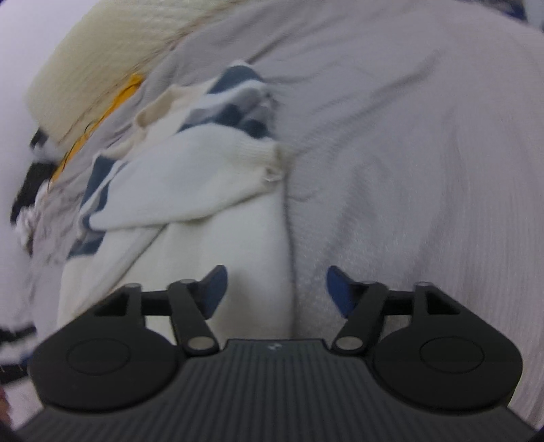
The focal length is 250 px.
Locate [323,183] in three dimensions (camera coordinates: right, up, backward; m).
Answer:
(0.040, 0.025, -0.217)

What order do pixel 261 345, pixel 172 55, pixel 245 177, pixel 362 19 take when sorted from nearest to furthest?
pixel 261 345 < pixel 245 177 < pixel 362 19 < pixel 172 55

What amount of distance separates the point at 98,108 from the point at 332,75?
3.305 ft

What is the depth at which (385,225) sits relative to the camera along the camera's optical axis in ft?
0.569

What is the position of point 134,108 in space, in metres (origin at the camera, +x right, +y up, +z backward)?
(-0.410, 0.297, -0.602)

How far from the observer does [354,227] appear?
0.600 feet

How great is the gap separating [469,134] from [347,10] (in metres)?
0.522

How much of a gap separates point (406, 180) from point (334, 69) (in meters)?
0.257

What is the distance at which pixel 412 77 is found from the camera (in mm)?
255

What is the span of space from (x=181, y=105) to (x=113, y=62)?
2.021 ft

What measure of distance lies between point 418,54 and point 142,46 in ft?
3.050

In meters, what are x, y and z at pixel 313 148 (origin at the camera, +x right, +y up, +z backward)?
(0.036, 0.064, -0.247)

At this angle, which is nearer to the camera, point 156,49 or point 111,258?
point 111,258

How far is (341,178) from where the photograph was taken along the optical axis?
0.212 meters

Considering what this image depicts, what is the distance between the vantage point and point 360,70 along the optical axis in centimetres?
30.9

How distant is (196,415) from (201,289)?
6.1cm

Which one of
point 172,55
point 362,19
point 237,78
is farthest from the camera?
point 172,55

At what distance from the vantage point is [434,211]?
0.524 feet

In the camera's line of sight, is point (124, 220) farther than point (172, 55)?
No

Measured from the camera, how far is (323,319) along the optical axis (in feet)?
0.510

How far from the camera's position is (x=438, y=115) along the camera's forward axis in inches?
8.11

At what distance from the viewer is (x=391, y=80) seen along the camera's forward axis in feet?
0.865

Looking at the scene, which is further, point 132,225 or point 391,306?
point 132,225
